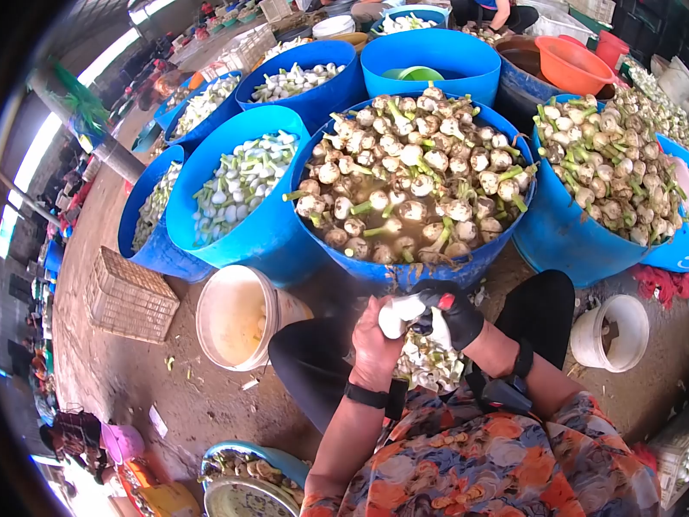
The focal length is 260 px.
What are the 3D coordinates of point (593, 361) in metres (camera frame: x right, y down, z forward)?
(0.702, 0.304, 0.455)

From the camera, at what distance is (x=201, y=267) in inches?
43.70

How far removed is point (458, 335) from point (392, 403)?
0.488 ft

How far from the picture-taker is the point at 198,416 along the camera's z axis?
0.924 meters

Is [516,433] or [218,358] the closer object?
[516,433]

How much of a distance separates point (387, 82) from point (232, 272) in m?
0.793

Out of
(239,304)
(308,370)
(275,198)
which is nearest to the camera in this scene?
(308,370)

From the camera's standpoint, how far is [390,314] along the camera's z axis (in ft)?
1.171

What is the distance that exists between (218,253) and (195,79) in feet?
4.587

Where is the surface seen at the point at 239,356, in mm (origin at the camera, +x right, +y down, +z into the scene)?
(-348, 309, 759)

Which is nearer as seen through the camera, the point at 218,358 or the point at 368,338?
the point at 368,338

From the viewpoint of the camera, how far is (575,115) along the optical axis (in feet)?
1.357

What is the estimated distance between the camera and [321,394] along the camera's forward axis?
419mm

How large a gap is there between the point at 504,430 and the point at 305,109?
97.7cm

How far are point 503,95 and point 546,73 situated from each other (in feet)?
0.734

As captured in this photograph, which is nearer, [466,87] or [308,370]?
[308,370]

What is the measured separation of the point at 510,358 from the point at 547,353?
0.651 feet

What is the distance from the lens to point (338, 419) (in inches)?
12.74

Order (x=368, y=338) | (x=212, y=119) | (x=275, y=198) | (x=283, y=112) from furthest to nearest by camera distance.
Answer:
(x=212, y=119), (x=283, y=112), (x=275, y=198), (x=368, y=338)

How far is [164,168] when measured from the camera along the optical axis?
1.044 m

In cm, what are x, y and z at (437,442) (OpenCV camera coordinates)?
(10.2, 22.2, 24.5)

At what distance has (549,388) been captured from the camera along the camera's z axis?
0.238 m

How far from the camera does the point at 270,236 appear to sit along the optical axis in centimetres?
69.9
